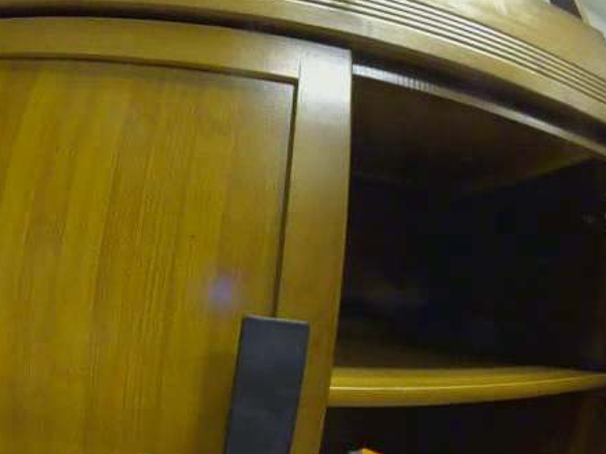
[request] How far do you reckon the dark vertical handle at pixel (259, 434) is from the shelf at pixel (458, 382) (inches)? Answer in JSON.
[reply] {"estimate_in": 6.0}
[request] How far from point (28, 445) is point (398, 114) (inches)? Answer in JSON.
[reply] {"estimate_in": 14.7}
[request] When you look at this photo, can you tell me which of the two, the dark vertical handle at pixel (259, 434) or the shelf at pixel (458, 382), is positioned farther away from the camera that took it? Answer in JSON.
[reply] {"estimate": "shelf"}
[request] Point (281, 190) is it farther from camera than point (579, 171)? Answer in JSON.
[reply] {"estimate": false}
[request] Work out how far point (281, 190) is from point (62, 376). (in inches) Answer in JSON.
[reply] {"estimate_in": 6.5}
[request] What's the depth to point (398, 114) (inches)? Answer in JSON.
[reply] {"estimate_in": 13.6}
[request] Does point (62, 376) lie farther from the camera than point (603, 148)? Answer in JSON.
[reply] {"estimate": false}
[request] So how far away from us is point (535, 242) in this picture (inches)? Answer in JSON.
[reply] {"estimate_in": 17.1}
